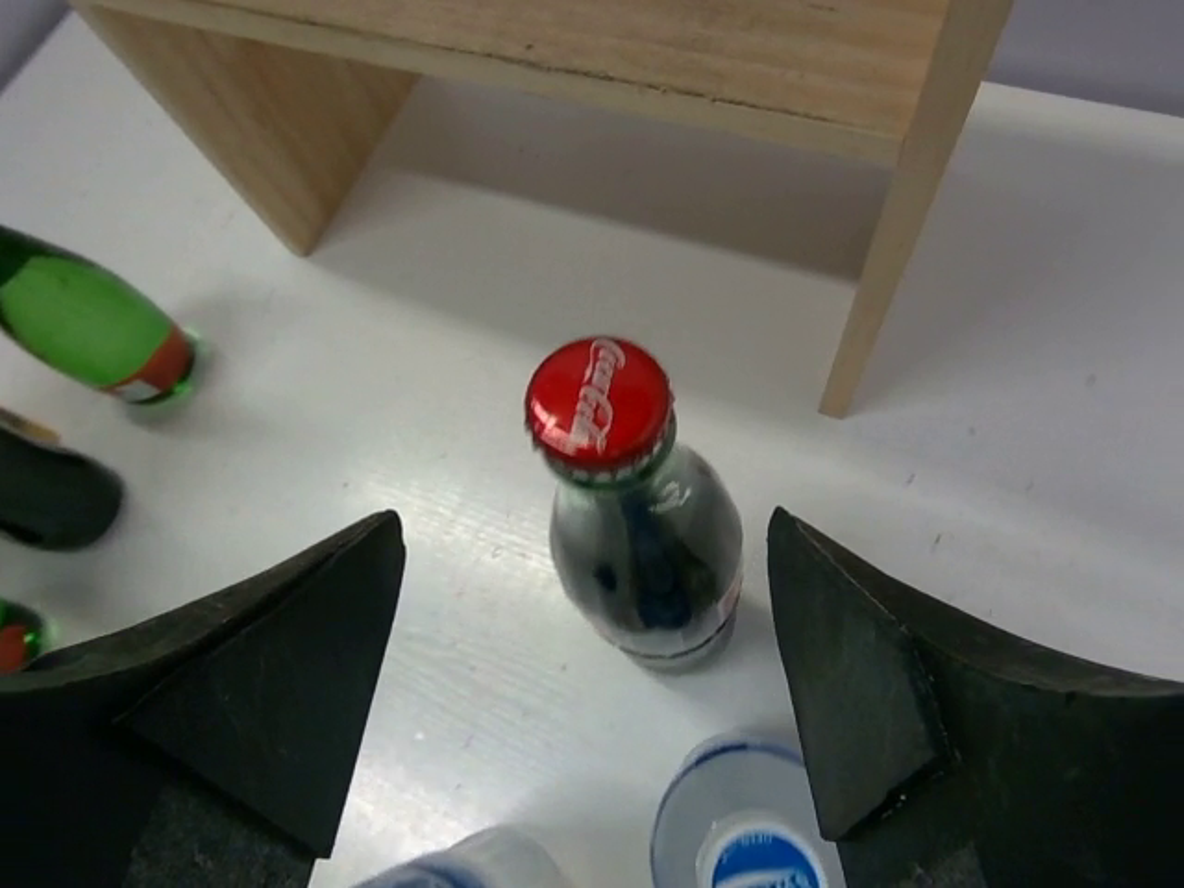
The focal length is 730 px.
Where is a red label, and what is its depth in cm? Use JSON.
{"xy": [167, 369], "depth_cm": 47.6}
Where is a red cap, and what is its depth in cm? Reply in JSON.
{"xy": [598, 396], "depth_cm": 13.2}
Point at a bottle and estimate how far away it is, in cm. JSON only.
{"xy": [67, 309], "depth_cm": 40.9}
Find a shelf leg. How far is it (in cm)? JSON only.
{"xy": [289, 121], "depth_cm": 46.8}
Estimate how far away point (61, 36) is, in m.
0.66
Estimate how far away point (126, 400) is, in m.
0.48
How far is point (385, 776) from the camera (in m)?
0.39
